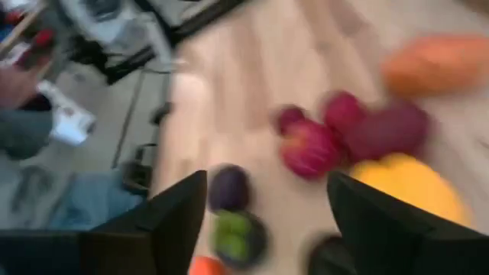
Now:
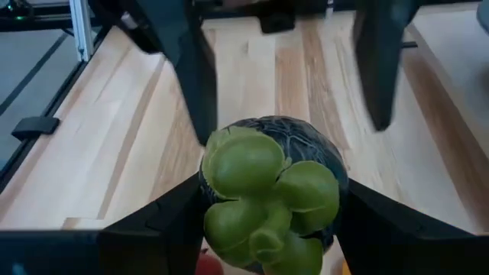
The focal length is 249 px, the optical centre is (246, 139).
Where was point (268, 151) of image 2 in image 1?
moved
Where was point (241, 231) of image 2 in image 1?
moved
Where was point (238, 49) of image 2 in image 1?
[269, 12]
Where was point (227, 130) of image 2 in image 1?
moved
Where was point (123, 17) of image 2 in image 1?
out of view
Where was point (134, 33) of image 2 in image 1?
moved
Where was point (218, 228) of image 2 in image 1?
moved
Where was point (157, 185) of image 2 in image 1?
[248, 103]
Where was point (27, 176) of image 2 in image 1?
[170, 134]
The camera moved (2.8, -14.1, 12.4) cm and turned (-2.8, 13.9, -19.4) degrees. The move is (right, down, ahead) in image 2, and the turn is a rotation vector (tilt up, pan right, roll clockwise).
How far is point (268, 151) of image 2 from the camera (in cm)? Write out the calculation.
In image 1: it moved, so can't triangulate
Depth ≈ 7.3 cm
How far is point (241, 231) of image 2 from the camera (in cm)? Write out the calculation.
In image 1: it moved, so can't triangulate
Depth ≈ 7.0 cm
